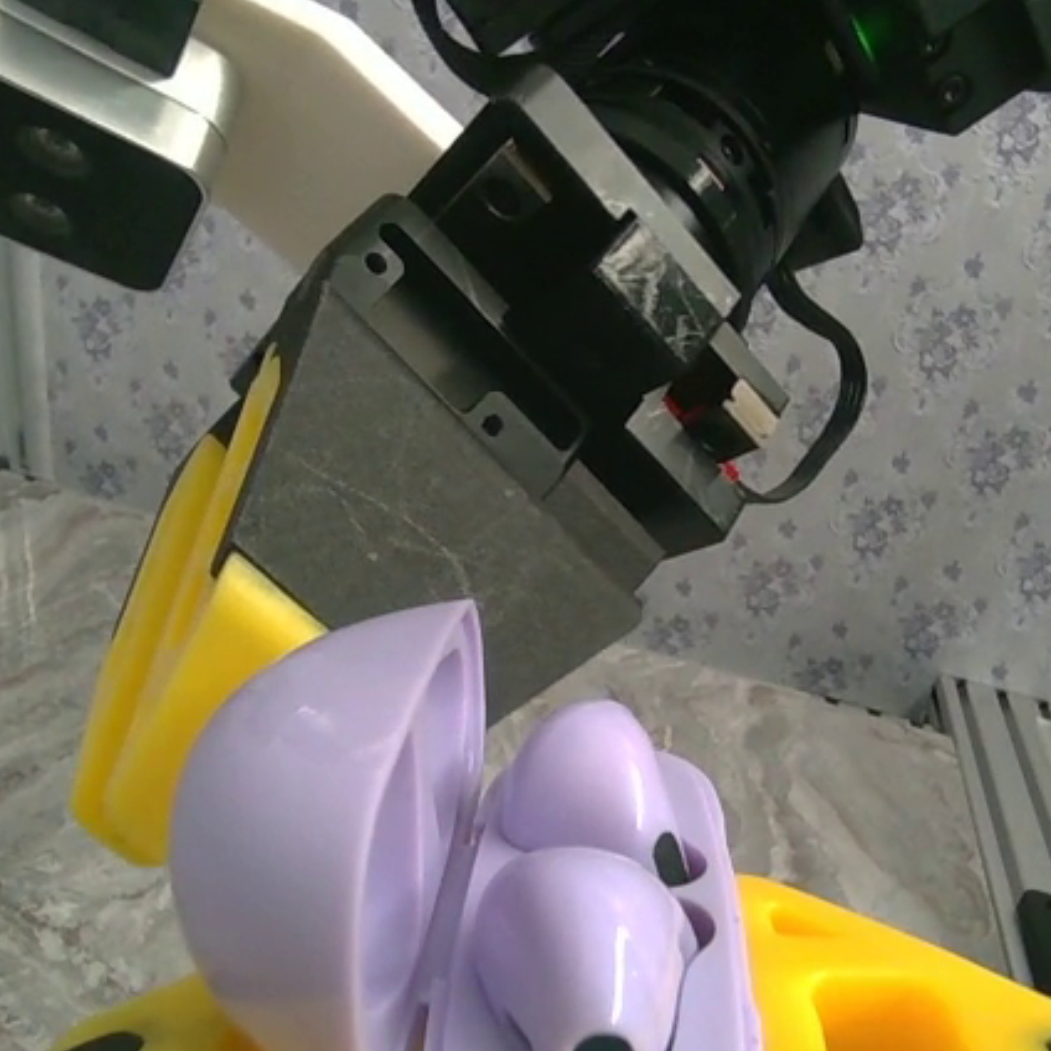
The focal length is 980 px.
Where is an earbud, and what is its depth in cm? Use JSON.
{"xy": [581, 948], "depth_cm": 5.7}
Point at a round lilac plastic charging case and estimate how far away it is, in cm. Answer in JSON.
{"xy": [340, 853], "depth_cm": 5.4}
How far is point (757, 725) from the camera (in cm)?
59.7
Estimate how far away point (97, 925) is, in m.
0.386
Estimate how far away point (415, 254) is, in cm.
12.1
